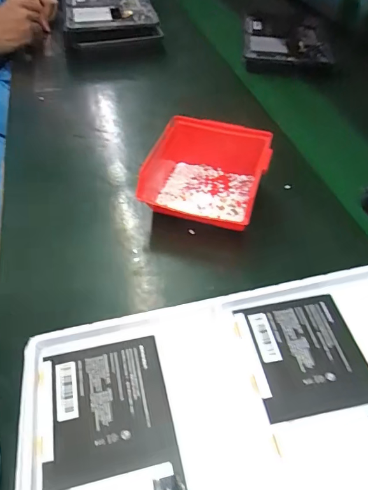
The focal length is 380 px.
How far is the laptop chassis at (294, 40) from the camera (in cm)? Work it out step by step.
Edges: (243, 39), (330, 46)
Real size ≈ 18.7 cm
Size in the image = √((330 − 243)² + (46 − 39)²) = 87 px
Depth = focal length × real size / size in the image = 380 × 18.7 / 87 = 81.7 cm
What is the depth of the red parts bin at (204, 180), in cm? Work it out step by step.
Edges: (144, 160), (258, 187)
Real size ≈ 13.6 cm
Size in the image = √((258 − 144)² + (187 − 160)²) = 117 px
Depth = focal length × real size / size in the image = 380 × 13.6 / 117 = 44.2 cm
